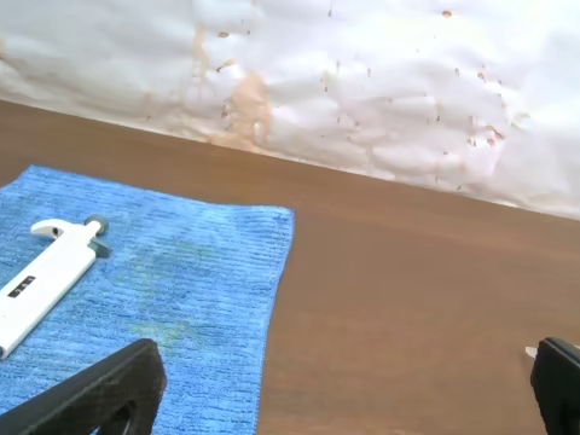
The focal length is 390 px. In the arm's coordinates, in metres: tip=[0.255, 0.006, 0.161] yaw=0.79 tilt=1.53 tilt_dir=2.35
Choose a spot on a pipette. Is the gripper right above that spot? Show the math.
Pipette: pixel (27, 290)
Going straight down, the gripper lands: below the image
Error right in the image: about -0.199 m
Error up in the image: about 0.131 m
Image right, in the arm's axes = (cos(yaw), sin(yaw)) = (cos(0.79), sin(0.79)) = (0.704, 0.710)
Image up, in the arm's axes = (-sin(yaw), cos(yaw)) = (-0.710, 0.704)
Move = error right * image right + error up * image up = -0.199 * (0.704, 0.710) + 0.131 * (-0.710, 0.704) = (-0.233, -0.049) m
Goal = tip + move = (0.255, 0.006) + (-0.233, -0.049) = (0.022, -0.043) m
Distance to move = sqrt((-0.233)^2 + (-0.049)^2) = 0.238 m
Lined up (within 0.02 m)? 0.238 >= 0.02, so no
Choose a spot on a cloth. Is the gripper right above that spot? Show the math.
Cloth: pixel (190, 290)
Going straight down, the gripper lands: below the image
Error right in the image: about -0.104 m
Error up in the image: about 0.184 m
Image right, in the arm's axes = (cos(yaw), sin(yaw)) = (cos(0.79), sin(0.79)) = (0.704, 0.710)
Image up, in the arm's axes = (-sin(yaw), cos(yaw)) = (-0.710, 0.704)
Move = error right * image right + error up * image up = -0.104 * (0.704, 0.710) + 0.184 * (-0.710, 0.704) = (-0.204, 0.056) m
Goal = tip + move = (0.255, 0.006) + (-0.204, 0.056) = (0.051, 0.062) m
Distance to move = sqrt((-0.204)^2 + 0.056^2) = 0.212 m
Lined up (within 0.02 m)? 0.212 >= 0.02, so no
